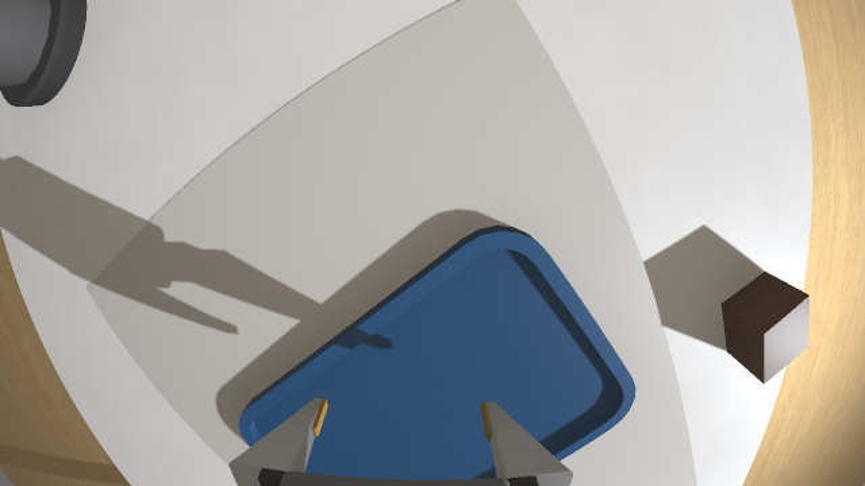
Quick check: fingertips to the tray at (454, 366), along the approach axis, how far? Reply in plain English. -> Along the tool axis, the tray sits beyond the tool tip by 2.7 centimetres.
Along the tool's pointing axis, how far past the tip is the surface at (206, 0)? Reply in plain English. -> Projected onto the approach axis, the distance from the fingertips to the surface at (206, 0) comes to 2.9 centimetres.
Where's the block relative to you, gripper frame, all three ways? Reply in plain English. -> For the jaws to reach the block, they need to travel 19.3 centimetres to the right, 3.2 centimetres up and 0.8 centimetres back.
Can you tell me how I should move the hand, sideways, vertically and forward or back, to get to the surface at (608, 269)? Reply in plain English. -> The TCP reaches the surface at (608, 269) after a tool-frame translation of 10.2 centimetres to the right, 5.5 centimetres up and 2.9 centimetres forward.
How do I reposition the tool tip sideways and up or down so it's aimed at the tray? Reply in plain English. -> In its own frame, the gripper should go toward the tray by 2.5 centimetres to the right and 0.4 centimetres up.
